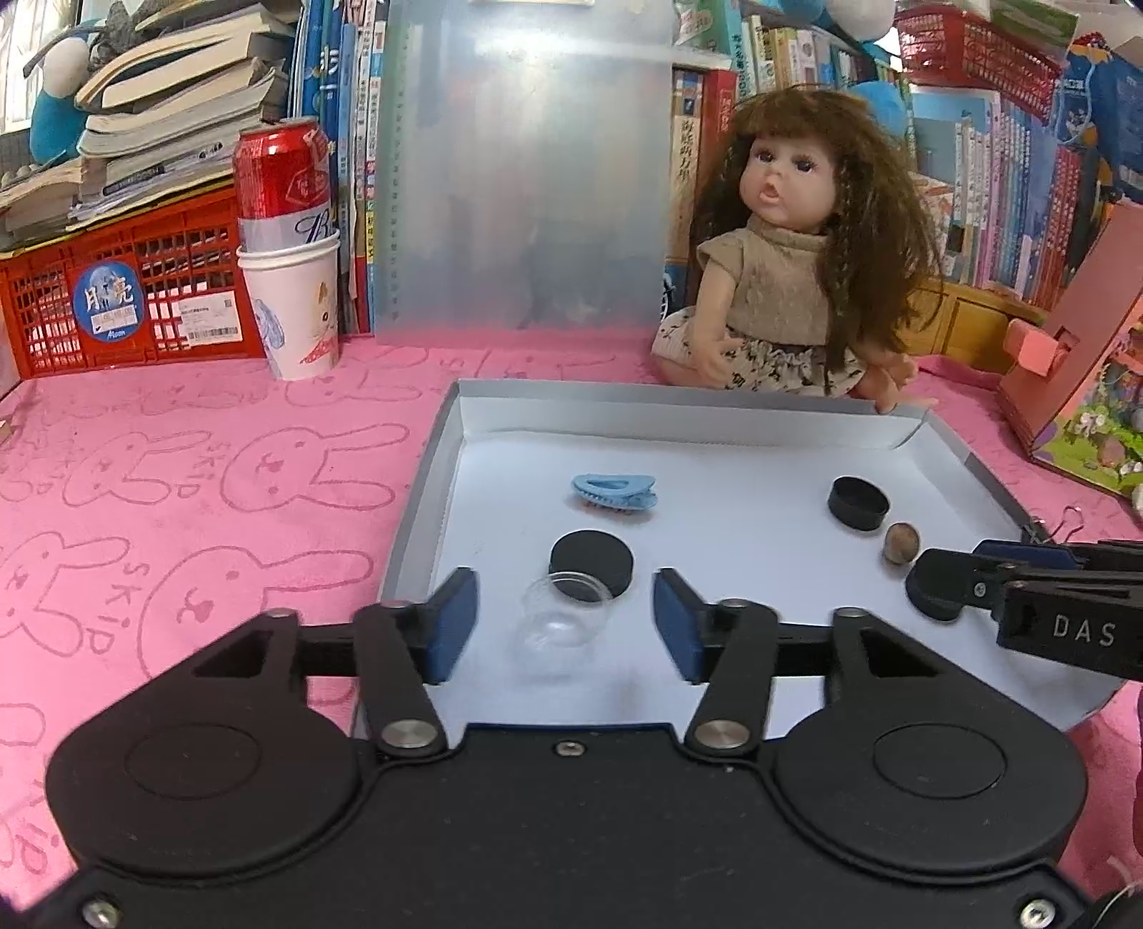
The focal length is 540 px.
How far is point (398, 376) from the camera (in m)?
0.355
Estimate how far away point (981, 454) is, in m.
0.322
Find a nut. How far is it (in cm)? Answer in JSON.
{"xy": [900, 544], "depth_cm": 21.4}
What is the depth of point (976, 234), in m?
0.402
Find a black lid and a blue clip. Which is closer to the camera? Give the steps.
Black lid: pixel (592, 563), depth: about 20.7 cm
Blue clip: pixel (614, 492), depth: about 23.8 cm
Depths: 20.7 < 23.8
Answer: black lid
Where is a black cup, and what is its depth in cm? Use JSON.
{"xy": [859, 503], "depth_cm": 24.3}
